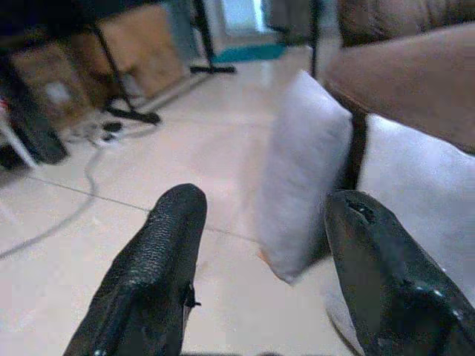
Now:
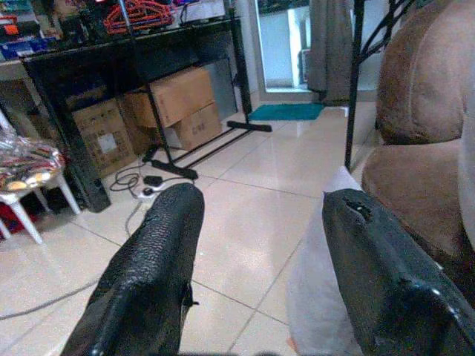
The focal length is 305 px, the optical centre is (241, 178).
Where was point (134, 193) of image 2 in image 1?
[93, 140]
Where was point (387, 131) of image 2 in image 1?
[347, 31]
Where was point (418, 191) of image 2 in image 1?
[379, 76]
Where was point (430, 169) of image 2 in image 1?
[392, 56]
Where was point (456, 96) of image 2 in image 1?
out of view
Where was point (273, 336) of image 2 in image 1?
[244, 253]
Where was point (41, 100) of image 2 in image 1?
out of view
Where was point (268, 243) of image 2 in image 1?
[236, 173]
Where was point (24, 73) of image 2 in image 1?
out of view
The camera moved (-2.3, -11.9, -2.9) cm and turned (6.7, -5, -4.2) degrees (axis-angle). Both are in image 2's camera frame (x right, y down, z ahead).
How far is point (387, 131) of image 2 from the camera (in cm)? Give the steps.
In image 1: (347, 31)
Lens distortion: small
Corrected for the turn = (347, 31) rotated by (-6.7, 5, 4.2) degrees = (381, 77)
Disparity in y = 77 − 131 = -54 px
Pixels from centre = 77 − 178 = -101 px
Depth = (focal length × move down − pixels from centre × move ahead) ÷ disparity = (305 × (-11.9) − (-101) × (-2.9)) ÷ (-54) = (-3629.5 − 292.9) ÷ (-54) = -3922.4 ÷ (-54) = 72.6 cm
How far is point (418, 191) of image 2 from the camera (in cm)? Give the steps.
In image 1: (379, 76)
Lens distortion: small
Corrected for the turn = (379, 76) rotated by (-6.7, 5, 4.2) degrees = (414, 122)
Disparity in y = 122 − 191 = -69 px
Pixels from centre = 122 − 178 = -56 px
Depth = (focal length × move down − pixels from centre × move ahead) ÷ disparity = (305 × (-11.9) − (-56) × (-2.9)) ÷ (-69) = (-3629.5 − 162.4) ÷ (-69) = -3791.9 ÷ (-69) = 55.0 cm
